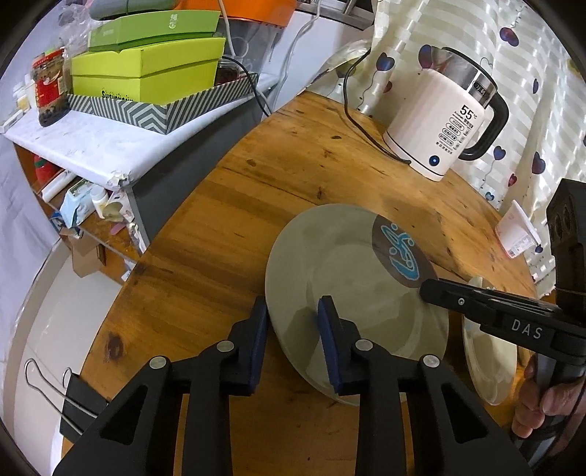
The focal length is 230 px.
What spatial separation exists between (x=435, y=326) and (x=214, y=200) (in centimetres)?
20.0

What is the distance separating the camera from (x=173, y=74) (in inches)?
7.26

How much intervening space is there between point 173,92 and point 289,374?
1.045 feet

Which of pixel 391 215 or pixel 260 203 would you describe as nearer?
pixel 260 203

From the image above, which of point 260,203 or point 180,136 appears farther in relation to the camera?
point 180,136

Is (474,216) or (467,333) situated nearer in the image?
(467,333)

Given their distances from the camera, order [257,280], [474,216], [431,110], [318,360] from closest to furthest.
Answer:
[318,360] → [257,280] → [431,110] → [474,216]

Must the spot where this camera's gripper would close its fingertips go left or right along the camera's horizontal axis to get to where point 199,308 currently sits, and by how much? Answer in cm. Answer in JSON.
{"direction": "left", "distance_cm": 5.3}

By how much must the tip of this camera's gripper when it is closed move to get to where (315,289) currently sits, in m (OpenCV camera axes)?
(0.015, -0.007, 0.009)

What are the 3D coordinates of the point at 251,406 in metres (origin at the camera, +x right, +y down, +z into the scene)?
(-0.021, 0.086, 0.097)

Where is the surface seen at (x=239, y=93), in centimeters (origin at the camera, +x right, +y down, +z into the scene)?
(-8.3, -24.4, 29.6)

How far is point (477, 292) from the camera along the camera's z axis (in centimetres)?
11.0

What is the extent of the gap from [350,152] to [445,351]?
0.262m

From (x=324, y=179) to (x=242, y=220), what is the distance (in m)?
0.104

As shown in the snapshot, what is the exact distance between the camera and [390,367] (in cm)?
6.3

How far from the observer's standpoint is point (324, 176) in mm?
226

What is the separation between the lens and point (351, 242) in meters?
0.168

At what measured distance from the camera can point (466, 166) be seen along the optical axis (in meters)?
0.442

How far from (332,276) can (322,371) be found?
0.066 m

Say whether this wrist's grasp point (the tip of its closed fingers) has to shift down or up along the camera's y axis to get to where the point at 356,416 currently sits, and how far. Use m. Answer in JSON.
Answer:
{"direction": "down", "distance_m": 0.071}

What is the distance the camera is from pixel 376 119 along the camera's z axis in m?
0.448

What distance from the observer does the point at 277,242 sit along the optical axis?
0.135 metres

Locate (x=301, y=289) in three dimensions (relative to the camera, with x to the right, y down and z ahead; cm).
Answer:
(0.6, 2.5, 12.8)

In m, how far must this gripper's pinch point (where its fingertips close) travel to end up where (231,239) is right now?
0.060

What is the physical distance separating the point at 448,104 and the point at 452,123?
33 mm

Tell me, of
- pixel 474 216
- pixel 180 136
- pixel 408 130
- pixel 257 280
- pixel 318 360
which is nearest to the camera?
pixel 318 360

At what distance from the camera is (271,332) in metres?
0.124
